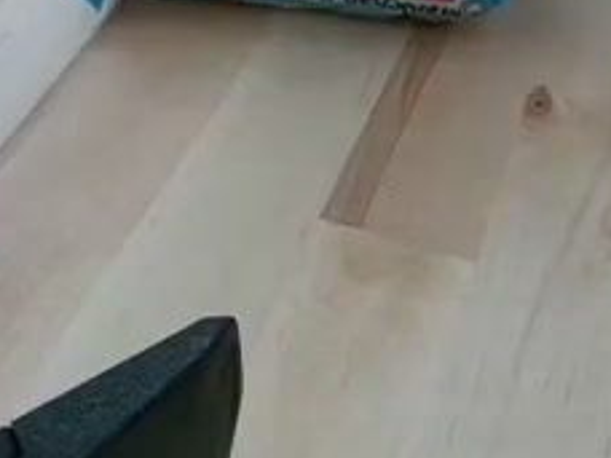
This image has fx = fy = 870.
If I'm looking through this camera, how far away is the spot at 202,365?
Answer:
95 millimeters
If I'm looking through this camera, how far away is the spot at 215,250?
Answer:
230 millimeters
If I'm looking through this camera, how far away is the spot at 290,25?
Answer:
290 millimeters
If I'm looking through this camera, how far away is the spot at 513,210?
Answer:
236 millimeters
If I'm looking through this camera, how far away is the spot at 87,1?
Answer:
298 millimeters
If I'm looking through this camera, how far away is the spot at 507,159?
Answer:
248 millimeters
